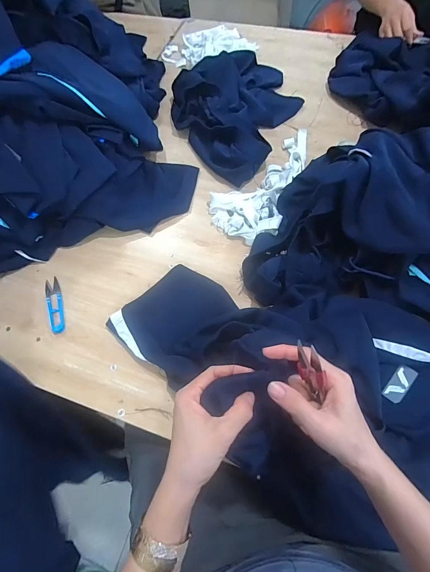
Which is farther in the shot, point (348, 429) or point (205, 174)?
point (205, 174)

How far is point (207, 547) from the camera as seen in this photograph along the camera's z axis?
14.97 inches

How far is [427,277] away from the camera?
1.495 feet

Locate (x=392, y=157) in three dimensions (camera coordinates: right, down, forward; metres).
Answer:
(0.285, -0.206, 0.488)

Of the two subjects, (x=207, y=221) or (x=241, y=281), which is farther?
(x=207, y=221)

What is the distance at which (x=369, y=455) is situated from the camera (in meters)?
0.278

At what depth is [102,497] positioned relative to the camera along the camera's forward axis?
1055 mm

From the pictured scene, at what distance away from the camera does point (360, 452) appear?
0.902 ft

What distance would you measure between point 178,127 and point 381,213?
1.712ft

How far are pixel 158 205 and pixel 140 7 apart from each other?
2.787 feet

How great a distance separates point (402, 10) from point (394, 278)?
722 mm

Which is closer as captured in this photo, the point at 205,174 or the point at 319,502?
the point at 319,502

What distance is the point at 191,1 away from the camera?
1718 millimetres

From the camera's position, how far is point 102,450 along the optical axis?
0.619m

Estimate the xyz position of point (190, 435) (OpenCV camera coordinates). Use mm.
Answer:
(-23, 139, 283)

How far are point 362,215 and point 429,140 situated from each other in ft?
0.544

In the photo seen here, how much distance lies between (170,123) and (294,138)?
31.6cm

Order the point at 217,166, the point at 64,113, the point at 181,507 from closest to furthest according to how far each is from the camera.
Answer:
the point at 181,507, the point at 64,113, the point at 217,166

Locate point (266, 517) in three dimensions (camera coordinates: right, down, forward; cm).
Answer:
(6.9, 31.1, 40.8)

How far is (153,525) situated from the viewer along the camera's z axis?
27.1 cm

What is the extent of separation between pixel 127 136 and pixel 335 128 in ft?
1.608

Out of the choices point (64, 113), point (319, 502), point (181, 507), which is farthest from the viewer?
point (64, 113)

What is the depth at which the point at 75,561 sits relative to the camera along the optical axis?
0.957m
